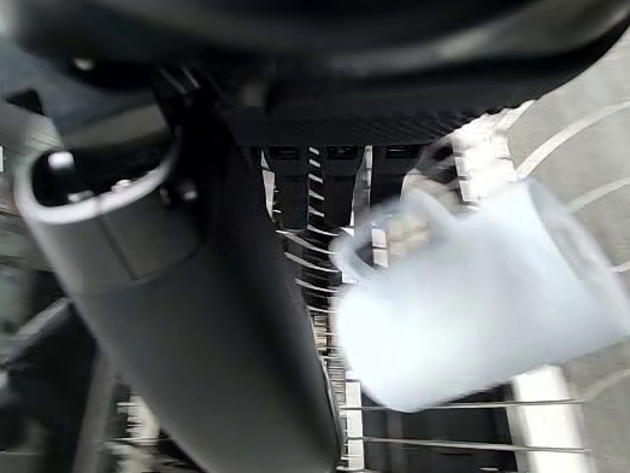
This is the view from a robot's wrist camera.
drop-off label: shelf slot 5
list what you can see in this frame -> A mug, black gripper parts and a wire rack are in view.
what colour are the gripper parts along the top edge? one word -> Black
Relative to point (347, 129), how far back does the pale blue cup at pixel (508, 302) sit? Reply in plain English. -> In this image, the pale blue cup at pixel (508, 302) is behind point (347, 129) by roughly 7.4 cm.
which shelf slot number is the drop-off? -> The drop-off is shelf slot 5.
Judging from the image, how far is the pale blue cup at pixel (508, 302) from point (347, 129)? Reply in plain English. -> The actual distance between the pale blue cup at pixel (508, 302) and point (347, 129) is close to 11.5 cm.
Point (501, 247) or point (298, 449), farther from camera? Reply in plain English. -> Given point (501, 247) and point (298, 449), the farther one from the lens is point (501, 247).
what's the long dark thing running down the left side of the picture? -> It's a smooth black cylindrical part that looks like a piece of the robot or gripper.
